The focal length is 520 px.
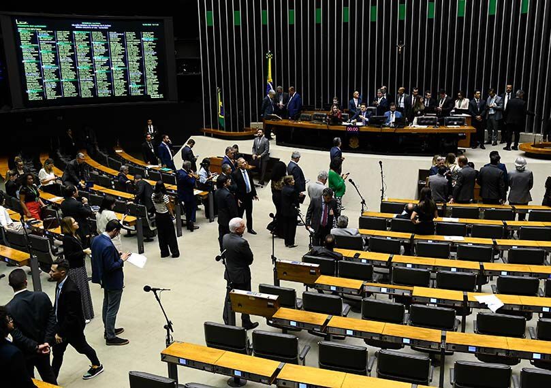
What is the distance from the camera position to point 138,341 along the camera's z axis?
631 centimetres

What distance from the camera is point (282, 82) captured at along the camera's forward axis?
18.0m

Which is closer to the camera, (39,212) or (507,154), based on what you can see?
(39,212)

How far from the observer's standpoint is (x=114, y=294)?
614 cm

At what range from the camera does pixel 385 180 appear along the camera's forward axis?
1228 centimetres

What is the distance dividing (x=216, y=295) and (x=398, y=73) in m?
11.7

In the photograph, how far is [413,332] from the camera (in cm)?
514

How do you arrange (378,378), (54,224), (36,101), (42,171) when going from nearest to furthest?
(378,378) → (54,224) → (42,171) → (36,101)

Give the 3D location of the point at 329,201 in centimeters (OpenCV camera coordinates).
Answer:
(86, 13, 835)

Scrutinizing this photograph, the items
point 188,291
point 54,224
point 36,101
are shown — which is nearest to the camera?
point 188,291

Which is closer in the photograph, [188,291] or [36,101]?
[188,291]

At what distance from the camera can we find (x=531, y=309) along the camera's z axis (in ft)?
18.3

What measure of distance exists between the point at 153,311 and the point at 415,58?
12.6m

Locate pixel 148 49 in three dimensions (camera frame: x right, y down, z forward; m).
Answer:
(-3.96, -4.50, 16.16)

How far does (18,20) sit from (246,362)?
1295 cm

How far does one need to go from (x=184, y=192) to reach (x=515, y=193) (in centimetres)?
638

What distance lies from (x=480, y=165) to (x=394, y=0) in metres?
7.10

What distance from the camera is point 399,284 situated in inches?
260

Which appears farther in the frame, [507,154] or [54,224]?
[507,154]

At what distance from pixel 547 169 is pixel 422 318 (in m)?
7.63

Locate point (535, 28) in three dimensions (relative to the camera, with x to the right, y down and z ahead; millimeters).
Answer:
(7214, -4579, 14406)

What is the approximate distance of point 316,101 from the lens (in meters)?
18.0

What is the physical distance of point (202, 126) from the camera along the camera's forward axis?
19.2 m
